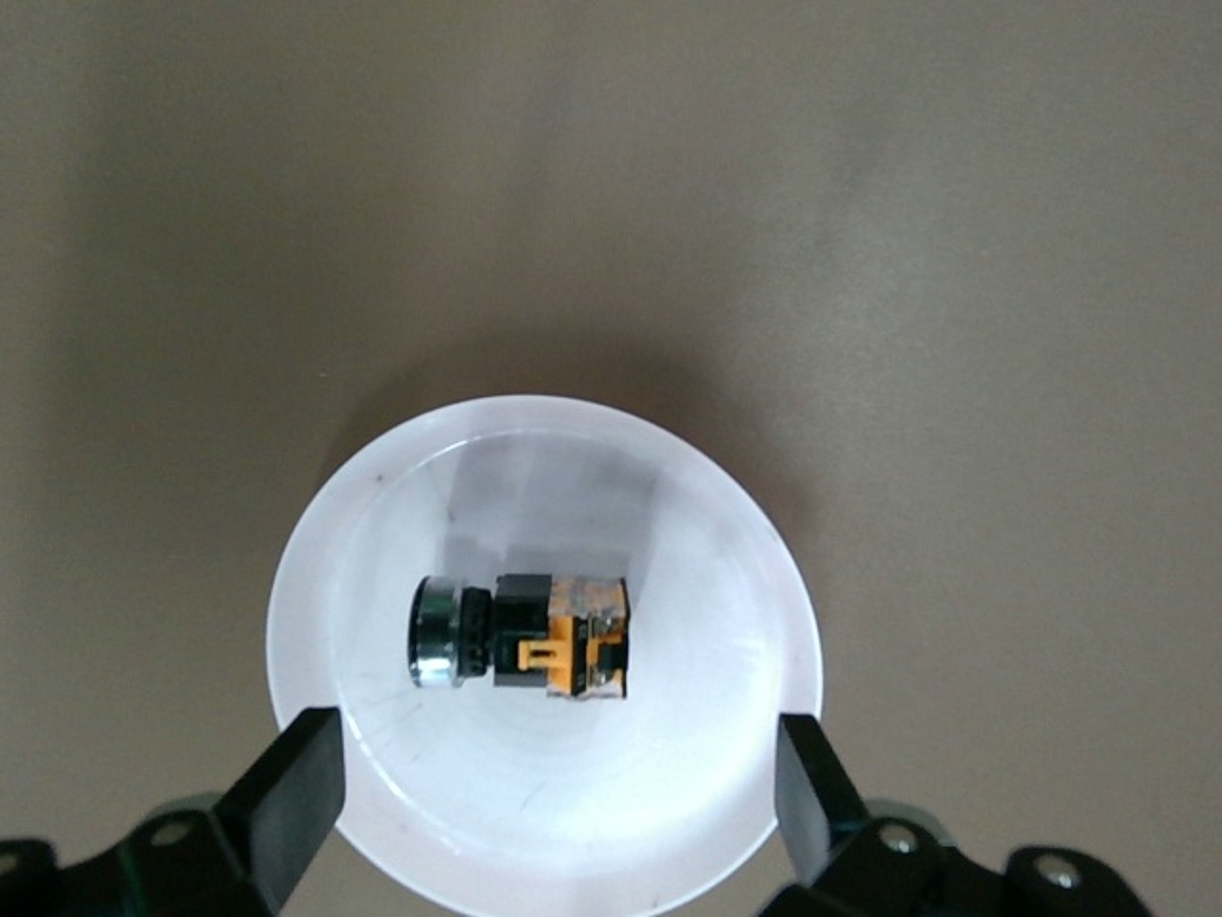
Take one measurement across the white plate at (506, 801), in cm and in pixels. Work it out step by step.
Actual span ≈ 18.4 cm
Edges: (268, 656), (820, 656)
Span in the image = 820 - 268 = 552 px
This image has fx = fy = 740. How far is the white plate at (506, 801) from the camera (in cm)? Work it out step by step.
Depth = focal length * actual span / span in the image = 740 * 18.4 / 552 = 24.7 cm
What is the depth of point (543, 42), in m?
0.227
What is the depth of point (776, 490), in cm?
24.3
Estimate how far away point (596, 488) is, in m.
0.245
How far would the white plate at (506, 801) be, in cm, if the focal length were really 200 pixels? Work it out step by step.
Depth = focal length * actual span / span in the image = 200 * 18.4 / 552 = 6.7 cm
